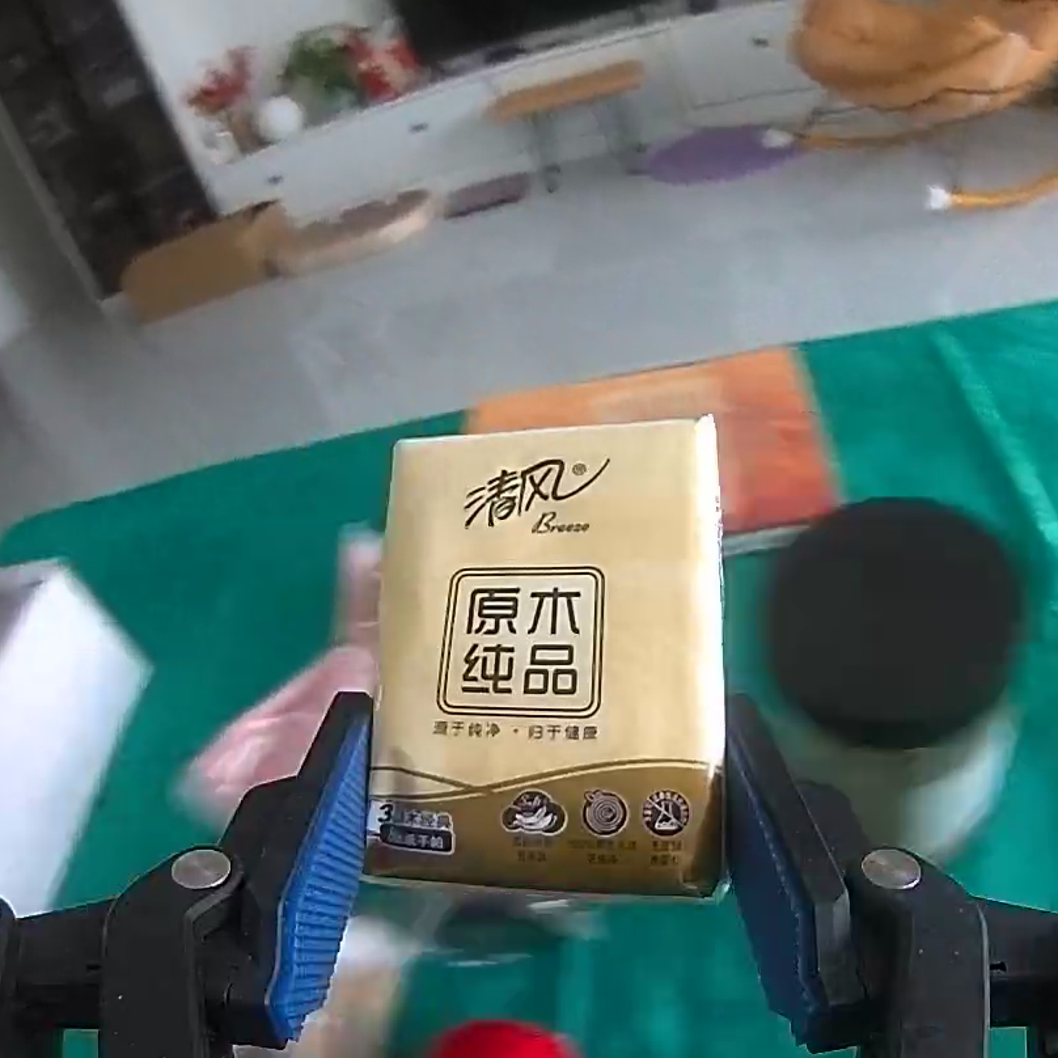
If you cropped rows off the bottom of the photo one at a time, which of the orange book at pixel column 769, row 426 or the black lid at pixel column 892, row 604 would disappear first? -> the black lid
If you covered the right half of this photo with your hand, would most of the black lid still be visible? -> no
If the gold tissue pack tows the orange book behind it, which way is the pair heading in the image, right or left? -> left
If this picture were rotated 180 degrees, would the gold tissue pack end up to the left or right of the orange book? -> right
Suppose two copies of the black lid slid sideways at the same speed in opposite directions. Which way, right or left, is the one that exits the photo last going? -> left
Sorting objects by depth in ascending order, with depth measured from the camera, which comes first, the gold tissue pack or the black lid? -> the gold tissue pack
